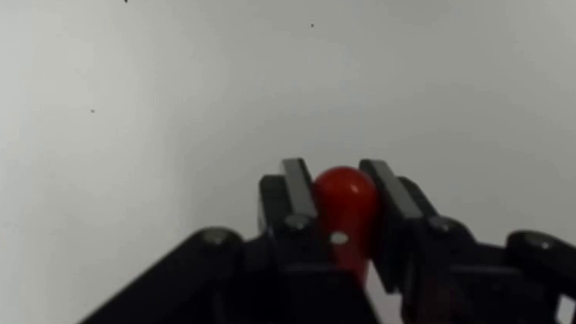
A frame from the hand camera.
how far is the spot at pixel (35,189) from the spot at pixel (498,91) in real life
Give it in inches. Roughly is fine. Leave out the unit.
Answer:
9
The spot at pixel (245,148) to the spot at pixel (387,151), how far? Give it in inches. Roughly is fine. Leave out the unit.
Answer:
3
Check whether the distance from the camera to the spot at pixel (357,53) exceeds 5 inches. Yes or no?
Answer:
Yes.
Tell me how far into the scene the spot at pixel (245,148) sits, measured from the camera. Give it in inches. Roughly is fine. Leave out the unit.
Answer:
11
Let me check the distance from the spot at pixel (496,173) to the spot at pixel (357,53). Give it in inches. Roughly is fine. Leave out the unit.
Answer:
3
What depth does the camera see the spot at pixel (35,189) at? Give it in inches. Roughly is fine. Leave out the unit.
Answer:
12
